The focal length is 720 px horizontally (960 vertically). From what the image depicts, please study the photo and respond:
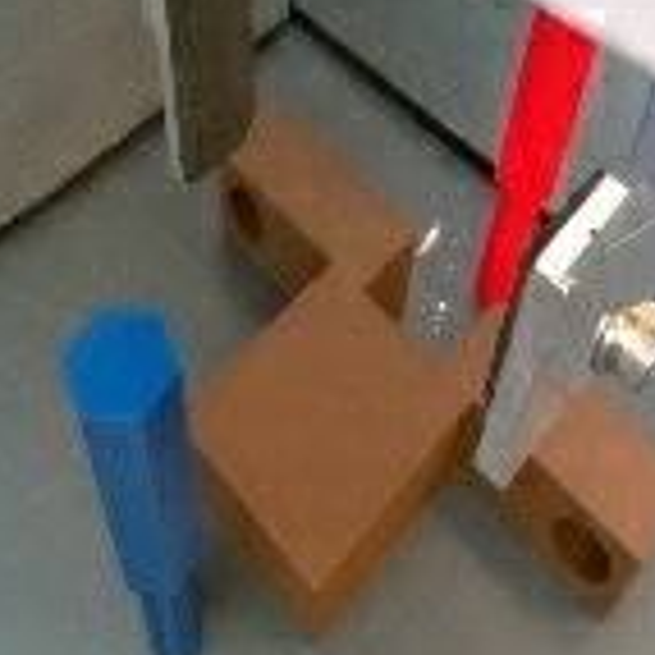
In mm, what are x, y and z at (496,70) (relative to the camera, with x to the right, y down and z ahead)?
(72, -81, 316)

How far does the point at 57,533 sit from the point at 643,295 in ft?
0.604

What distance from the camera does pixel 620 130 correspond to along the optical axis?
29.3 cm

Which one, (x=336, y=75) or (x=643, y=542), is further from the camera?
(x=336, y=75)

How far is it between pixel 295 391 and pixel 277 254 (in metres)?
0.065

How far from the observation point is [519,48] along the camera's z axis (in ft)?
1.022

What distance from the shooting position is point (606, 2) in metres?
0.071

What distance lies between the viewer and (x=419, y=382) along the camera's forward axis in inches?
8.88

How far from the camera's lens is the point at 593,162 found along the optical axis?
0.977ft

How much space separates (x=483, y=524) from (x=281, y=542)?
7.6 cm

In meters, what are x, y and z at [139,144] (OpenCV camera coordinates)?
(-0.083, -0.060, 0.320)

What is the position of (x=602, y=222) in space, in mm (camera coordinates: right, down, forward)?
(42, -12, 112)

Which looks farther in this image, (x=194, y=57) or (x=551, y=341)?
(x=194, y=57)

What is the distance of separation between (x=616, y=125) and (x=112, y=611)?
233 millimetres

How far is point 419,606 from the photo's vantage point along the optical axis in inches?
8.66

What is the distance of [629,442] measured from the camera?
0.720ft

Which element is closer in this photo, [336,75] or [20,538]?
[20,538]

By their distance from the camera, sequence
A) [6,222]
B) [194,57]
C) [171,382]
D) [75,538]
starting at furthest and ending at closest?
[6,222] > [75,538] > [194,57] > [171,382]

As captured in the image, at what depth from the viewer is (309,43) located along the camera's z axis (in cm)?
36.3

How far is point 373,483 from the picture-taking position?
206 mm

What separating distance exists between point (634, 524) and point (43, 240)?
229mm

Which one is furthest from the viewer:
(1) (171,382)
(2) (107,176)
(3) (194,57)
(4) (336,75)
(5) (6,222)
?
(4) (336,75)

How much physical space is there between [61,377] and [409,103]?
18.6 centimetres
